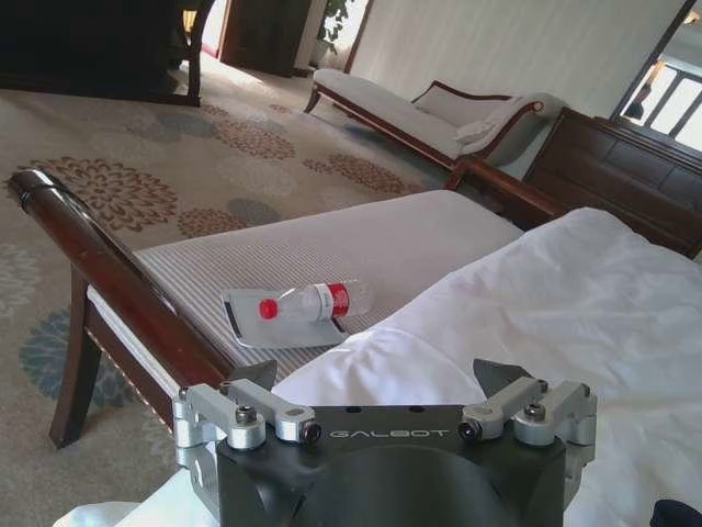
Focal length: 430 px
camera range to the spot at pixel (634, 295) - 93.8 cm
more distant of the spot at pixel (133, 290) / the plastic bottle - the plastic bottle
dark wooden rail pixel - (122, 290)
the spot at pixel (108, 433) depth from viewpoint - 93.5 cm
